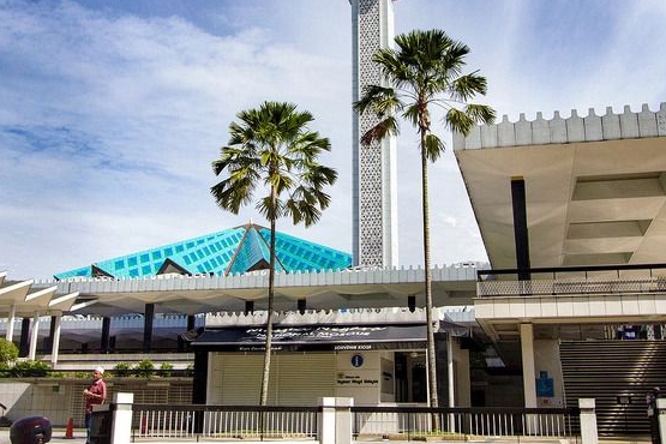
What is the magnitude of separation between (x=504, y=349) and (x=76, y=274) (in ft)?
154

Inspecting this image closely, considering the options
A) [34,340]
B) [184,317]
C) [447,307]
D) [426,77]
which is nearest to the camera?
[426,77]

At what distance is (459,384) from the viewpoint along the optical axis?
29790mm

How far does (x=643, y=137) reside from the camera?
1981 cm

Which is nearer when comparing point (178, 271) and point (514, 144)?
point (514, 144)

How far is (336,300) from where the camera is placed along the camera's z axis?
2169 inches

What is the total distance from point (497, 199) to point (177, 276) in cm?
3021

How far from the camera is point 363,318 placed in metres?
29.6

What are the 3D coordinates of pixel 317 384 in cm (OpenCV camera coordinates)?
(-53, 546, 2662)

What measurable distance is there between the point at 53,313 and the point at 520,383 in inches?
1167

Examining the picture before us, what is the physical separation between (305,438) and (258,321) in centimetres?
1270

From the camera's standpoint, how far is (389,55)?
72.0 feet

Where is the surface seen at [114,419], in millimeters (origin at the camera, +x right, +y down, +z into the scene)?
(-3958, 3563, 14324)

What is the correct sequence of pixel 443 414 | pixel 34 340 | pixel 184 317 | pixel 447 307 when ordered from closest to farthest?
pixel 443 414 → pixel 447 307 → pixel 34 340 → pixel 184 317

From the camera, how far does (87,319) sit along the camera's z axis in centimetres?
6316

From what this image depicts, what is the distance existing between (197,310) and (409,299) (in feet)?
60.1

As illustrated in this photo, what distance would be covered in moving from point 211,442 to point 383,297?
3858cm

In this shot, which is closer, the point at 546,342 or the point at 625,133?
the point at 625,133

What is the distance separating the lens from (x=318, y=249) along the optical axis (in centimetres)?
7786

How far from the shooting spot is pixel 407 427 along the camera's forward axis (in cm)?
1778

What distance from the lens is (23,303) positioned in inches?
1815

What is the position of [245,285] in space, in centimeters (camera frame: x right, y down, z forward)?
(-552, 393, 4931)

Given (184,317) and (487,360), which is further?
(184,317)
